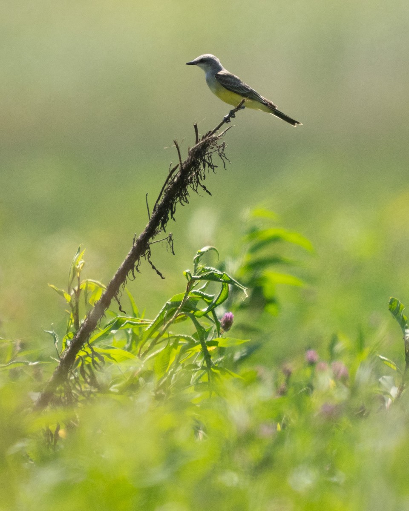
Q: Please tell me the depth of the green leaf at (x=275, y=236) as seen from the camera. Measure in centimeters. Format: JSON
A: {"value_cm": 177.0}
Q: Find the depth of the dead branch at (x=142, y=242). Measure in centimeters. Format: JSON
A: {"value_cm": 150.5}
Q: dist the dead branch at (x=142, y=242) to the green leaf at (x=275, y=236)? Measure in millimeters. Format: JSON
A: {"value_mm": 348}
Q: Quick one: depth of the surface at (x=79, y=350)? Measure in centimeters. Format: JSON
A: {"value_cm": 150.6}
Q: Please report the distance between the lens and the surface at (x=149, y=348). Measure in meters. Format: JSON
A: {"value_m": 1.551}
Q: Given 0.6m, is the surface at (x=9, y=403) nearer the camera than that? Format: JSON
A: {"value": false}
